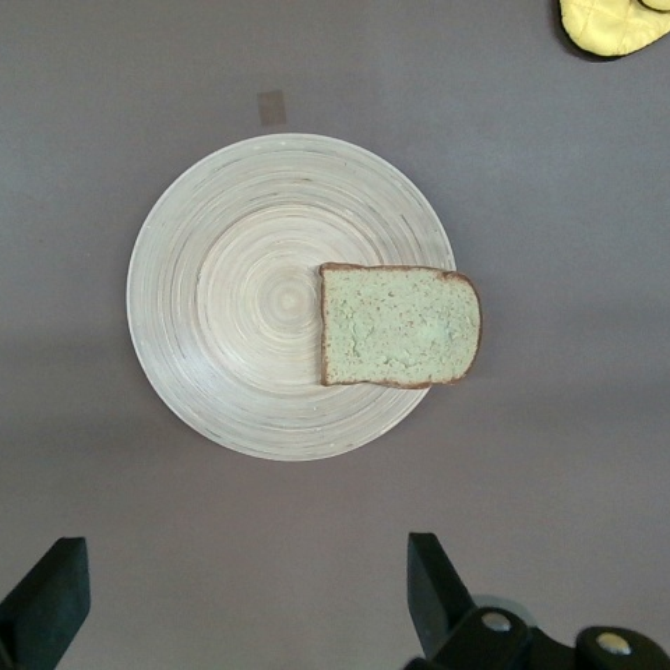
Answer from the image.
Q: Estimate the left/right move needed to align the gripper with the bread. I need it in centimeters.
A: Right: 11.5 centimetres
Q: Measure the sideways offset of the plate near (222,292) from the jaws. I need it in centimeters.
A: Left: 5.0 centimetres
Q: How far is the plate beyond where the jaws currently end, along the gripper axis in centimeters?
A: Approximately 36.4 centimetres
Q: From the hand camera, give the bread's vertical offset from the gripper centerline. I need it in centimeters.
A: Up: 4.9 centimetres
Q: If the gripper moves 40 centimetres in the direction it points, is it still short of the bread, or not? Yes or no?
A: No
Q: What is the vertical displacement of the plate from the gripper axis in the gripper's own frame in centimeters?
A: Up: 7.7 centimetres
